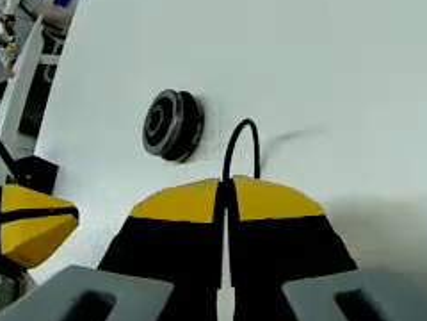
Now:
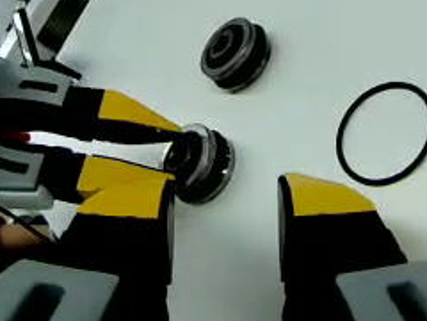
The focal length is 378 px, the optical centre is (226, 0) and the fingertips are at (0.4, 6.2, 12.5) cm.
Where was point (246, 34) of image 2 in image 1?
[174, 104]
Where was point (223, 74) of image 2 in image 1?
[164, 148]
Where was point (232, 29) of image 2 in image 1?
[161, 103]
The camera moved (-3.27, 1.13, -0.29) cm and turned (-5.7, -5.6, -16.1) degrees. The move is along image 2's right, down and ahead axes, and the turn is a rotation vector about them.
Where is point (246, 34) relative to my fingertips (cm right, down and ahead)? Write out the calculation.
Same point in image 1: (174, 104)
Lens distortion: small
With the camera's turn undone = (174, 104) rotated by (5.7, 5.6, 16.1) degrees = (191, 51)
Disparity in x = 191 - 246 = -55 px
Pixels from centre = 191 - 226 = -35 px
Depth = (focal length * move right - pixels from centre * move ahead) / disparity = (378 * (-3.27) - (-35) * (-0.29)) / (-55) = (-1236.06 - 10.15) / (-55) = -1246.21 / (-55) = 22.7 cm
Right of the camera = (x - centre x) * depth / focal length = (246 - 226) * 22.7 / 378 = 1.2 cm
Down from the camera = (y - centre y) * depth / focal length = (34 - 0) * 22.7 / 378 = 2.0 cm
From the fingertips = (right, down, depth) - fingertips = (1.2, 2.0, 22.7) - (0.4, 6.2, 12.5) = (0.8, -4.2, 10.2) cm
Between the fingers? no
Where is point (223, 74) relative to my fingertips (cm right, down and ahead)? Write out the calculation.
Same point in image 1: (164, 148)
Lens distortion: too large to triangulate
Estimated depth ~ 21.2 cm
Right of the camera = (x - centre x) * depth / focal length = (223 - 226) * 21.2 / 378 = -0.2 cm
Down from the camera = (y - centre y) * depth / focal length = (74 - 0) * 21.2 / 378 = 4.2 cm
From the fingertips = (right, down, depth) - fingertips = (-0.2, 4.2, 21.2) - (0.4, 6.2, 12.5) = (-0.6, -2.0, 8.7) cm
Between the fingers? no
